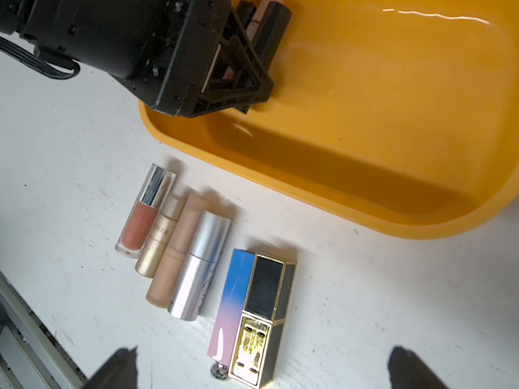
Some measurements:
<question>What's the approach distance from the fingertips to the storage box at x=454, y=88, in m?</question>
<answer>0.160</answer>
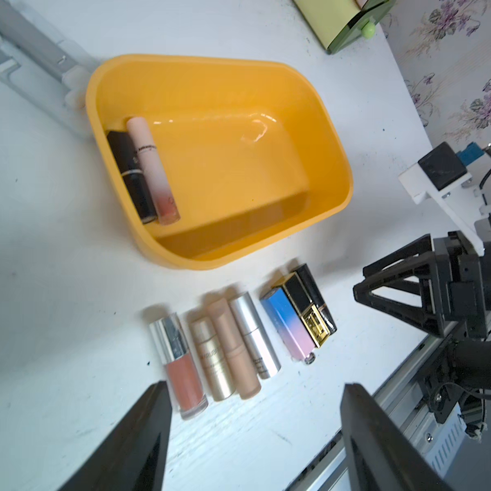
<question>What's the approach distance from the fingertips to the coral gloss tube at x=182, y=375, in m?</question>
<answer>0.084</answer>
